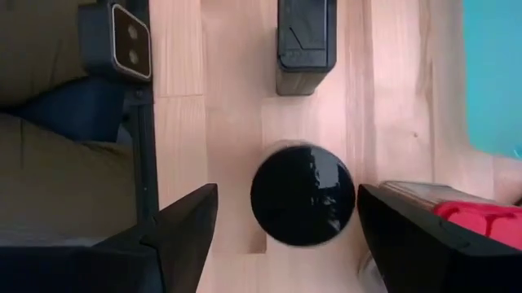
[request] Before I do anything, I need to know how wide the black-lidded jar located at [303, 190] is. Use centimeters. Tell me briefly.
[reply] 4.2 centimeters, roughly.
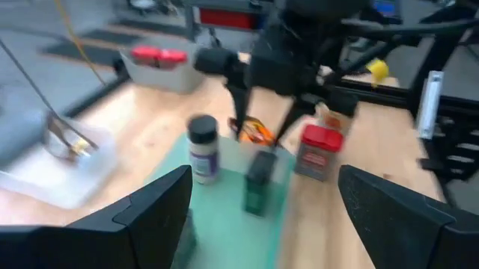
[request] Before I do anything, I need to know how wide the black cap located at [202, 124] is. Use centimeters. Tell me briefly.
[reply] 3.9 centimeters, roughly.
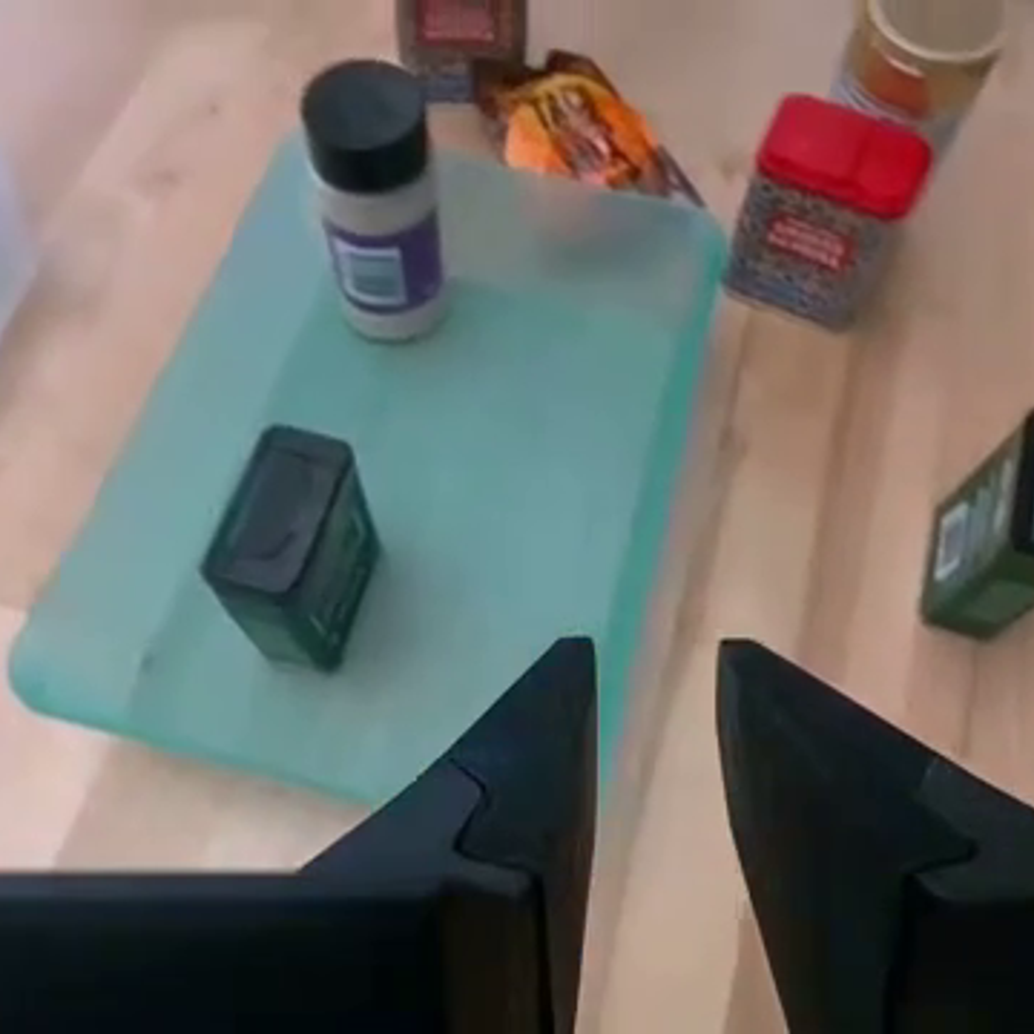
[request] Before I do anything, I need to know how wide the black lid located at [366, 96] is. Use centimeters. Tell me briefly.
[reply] 4.1 centimeters, roughly.
